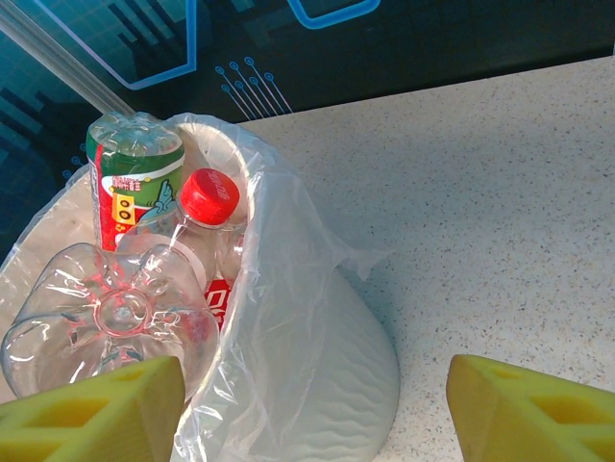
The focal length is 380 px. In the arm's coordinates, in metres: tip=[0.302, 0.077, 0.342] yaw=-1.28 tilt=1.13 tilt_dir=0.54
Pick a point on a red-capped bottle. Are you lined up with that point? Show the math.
Red-capped bottle: at (212, 197)
Where the gripper would land, going straight down: (481, 461)
Offset right in the picture ≈ -0.074 m
Offset up in the picture ≈ 0.108 m
Picture right, in the arm's axes = (cos(yaw), sin(yaw)) = (cos(-1.28), sin(-1.28)) = (0.287, -0.958)
Picture up, in the arm's axes = (-sin(yaw), cos(yaw)) = (0.958, 0.287)
Move = offset right · picture right + offset up · picture up = -0.074 · (0.287, -0.958) + 0.108 · (0.958, 0.287) = (0.082, 0.102) m
Goal = tip + move = (0.302, 0.077) + (0.082, 0.102) = (0.384, 0.179) m
Distance to move = √(0.082² + 0.102²) = 0.131 m
Lined up (within 0.02 m)? 0.131 ≥ 0.02, so no
